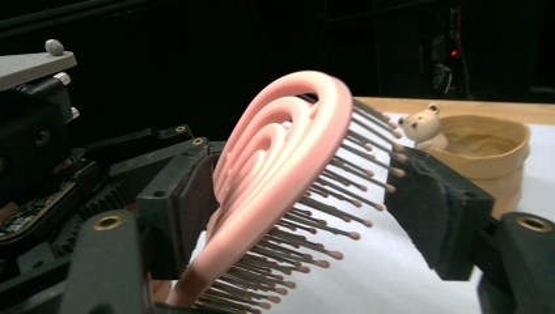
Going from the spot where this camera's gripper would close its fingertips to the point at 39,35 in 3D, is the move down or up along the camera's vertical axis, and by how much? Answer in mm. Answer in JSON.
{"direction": "up", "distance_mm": 348}

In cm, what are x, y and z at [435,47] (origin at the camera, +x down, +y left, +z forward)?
(-67.1, -97.4, 173.7)

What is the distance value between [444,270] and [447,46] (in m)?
2.081

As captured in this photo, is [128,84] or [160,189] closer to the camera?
[160,189]

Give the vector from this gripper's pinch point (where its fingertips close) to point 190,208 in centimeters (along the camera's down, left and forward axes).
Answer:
(0.7, 3.2, -3.7)

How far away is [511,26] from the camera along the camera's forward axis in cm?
136.2

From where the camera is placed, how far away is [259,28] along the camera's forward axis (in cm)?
133.2

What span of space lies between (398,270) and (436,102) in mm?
367

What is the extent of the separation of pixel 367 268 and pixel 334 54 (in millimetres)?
1406

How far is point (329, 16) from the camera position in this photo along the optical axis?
55.24 inches

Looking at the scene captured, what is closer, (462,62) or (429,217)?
(429,217)

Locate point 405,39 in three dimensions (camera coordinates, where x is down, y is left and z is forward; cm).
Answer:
(-60.0, -65.8, 145.1)

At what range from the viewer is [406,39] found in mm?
1453

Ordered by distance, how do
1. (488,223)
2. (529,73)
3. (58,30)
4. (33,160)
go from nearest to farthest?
(488,223) < (33,160) < (58,30) < (529,73)

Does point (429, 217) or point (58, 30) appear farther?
point (58, 30)

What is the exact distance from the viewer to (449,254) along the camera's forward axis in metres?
0.068

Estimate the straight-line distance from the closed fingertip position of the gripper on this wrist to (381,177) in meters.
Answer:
0.253

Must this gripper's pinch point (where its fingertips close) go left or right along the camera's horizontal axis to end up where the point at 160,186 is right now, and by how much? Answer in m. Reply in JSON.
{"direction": "left", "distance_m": 0.038}

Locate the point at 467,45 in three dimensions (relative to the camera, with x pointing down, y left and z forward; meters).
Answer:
(-0.662, -1.131, 1.670)

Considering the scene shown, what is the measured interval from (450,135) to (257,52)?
1.222m

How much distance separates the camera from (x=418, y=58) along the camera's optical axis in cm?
153.1

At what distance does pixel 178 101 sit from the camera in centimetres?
116.0

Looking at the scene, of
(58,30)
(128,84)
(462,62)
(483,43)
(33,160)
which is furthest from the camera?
(462,62)

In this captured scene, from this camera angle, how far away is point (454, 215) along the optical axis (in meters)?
0.066

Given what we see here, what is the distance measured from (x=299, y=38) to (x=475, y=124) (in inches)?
53.66

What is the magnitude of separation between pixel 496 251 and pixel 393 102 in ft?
1.682

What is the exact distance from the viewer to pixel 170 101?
113.7 cm
